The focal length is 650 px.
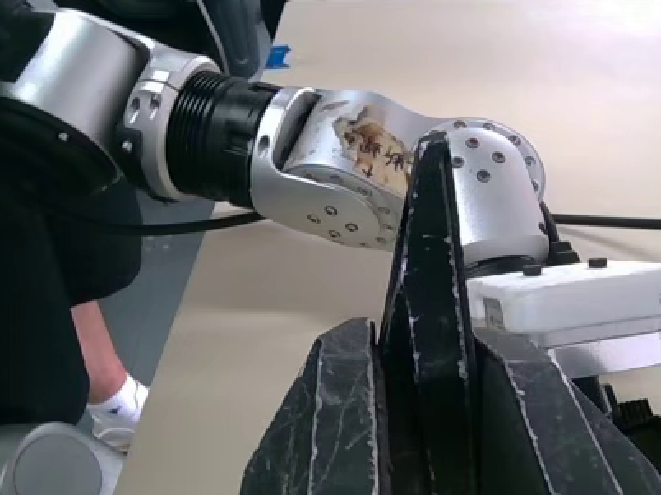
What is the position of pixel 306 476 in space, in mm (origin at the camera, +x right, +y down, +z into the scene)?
(-2, 22, 61)

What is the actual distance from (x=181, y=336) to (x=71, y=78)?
12.6 cm

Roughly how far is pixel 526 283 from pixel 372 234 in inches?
4.45

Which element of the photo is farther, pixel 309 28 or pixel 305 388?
pixel 309 28

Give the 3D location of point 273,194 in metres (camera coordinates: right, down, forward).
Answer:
(-0.023, -0.022, 0.271)

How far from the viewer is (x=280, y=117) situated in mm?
264

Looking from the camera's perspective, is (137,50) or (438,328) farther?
(137,50)

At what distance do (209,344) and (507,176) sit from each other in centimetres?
16.0

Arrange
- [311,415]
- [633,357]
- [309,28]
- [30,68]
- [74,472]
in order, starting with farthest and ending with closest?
1. [309,28]
2. [74,472]
3. [30,68]
4. [633,357]
5. [311,415]

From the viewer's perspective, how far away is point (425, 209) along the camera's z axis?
0.091m

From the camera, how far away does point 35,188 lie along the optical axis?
0.992 ft

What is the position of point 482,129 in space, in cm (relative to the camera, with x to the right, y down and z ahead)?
(6.3, -4.8, 25.9)

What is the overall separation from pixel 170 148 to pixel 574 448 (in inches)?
9.63

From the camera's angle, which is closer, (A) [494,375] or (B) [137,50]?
(A) [494,375]

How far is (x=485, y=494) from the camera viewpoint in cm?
7.8

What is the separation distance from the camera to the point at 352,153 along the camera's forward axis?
10.03 inches

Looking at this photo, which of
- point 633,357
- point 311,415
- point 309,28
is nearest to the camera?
point 311,415

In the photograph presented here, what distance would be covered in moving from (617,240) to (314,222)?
0.534 ft

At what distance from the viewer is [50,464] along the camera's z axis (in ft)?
1.279

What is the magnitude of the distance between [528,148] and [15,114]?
0.698 ft

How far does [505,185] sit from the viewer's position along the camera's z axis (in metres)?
0.242

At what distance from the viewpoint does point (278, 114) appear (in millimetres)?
265

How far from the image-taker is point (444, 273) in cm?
8.5
